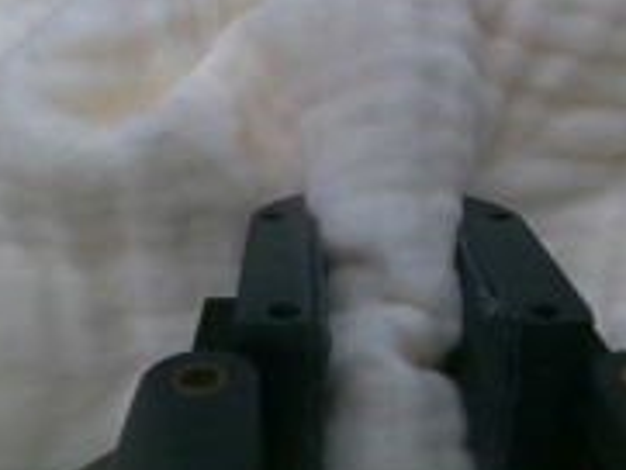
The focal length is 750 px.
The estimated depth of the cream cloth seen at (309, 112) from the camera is 4.1 inches.
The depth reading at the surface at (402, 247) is 3.6 inches.
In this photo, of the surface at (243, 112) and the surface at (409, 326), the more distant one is the surface at (243, 112).
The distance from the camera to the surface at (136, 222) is 4.0 inches.
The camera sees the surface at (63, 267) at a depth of 3.9 inches.
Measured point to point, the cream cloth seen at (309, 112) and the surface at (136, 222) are 1.1 inches apart.
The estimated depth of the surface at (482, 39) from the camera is 4.4 inches.
